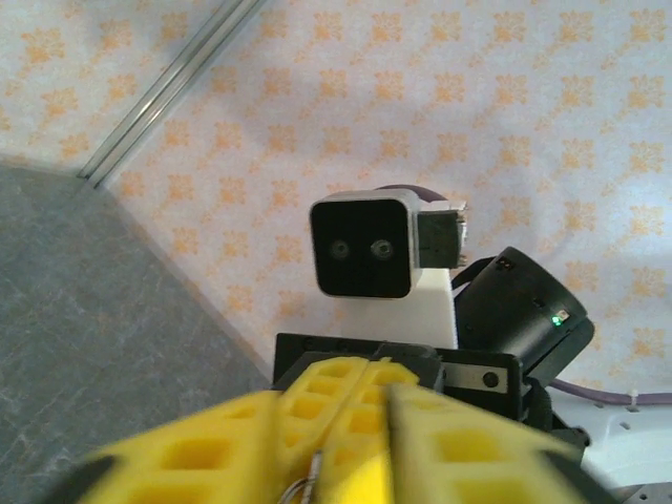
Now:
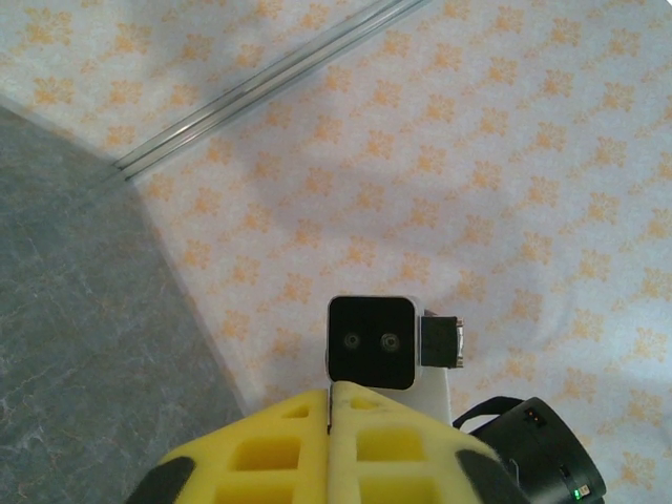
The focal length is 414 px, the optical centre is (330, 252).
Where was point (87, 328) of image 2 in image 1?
[88, 345]
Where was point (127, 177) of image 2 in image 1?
[96, 185]
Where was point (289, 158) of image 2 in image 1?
[246, 122]
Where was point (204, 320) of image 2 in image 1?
[209, 301]
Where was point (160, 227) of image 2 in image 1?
[143, 223]
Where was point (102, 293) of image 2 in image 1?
[96, 308]
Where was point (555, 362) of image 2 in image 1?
[554, 260]
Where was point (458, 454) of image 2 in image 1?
on the gripper
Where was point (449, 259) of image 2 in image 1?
[429, 184]
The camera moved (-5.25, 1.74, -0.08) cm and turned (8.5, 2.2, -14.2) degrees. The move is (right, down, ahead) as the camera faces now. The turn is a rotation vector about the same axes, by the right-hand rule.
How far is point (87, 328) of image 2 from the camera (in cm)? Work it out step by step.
In image 1: (88, 345)
Lens distortion: small
Without the rotation = (88, 345) rotated by (-8.5, -2.2, 14.2) degrees = (33, 345)
Disparity in x = 33 − 87 = -54 px
Pixels from centre = 33 − 330 = -297 px
Depth = (focal length × move right − pixels from centre × move ahead) / disparity = (414 × (-5.25) − (-297) × (-0.08)) / (-54) = (-2173.5 − 23.76) / (-54) = -2197.26 / (-54) = 40.7 cm
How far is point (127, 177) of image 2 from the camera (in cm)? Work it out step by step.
In image 1: (96, 185)
Lens distortion: small
Without the rotation = (96, 185) rotated by (-8.5, -2.2, 14.2) degrees = (97, 189)
Disparity in x = 97 − 127 = -30 px
Pixels from centre = 97 − 330 = -233 px
Depth = (focal length × move right − pixels from centre × move ahead) / disparity = (414 × (-5.25) − (-233) × (-0.08)) / (-30) = (-2173.5 − 18.64) / (-30) = -2192.14 / (-30) = 73.1 cm
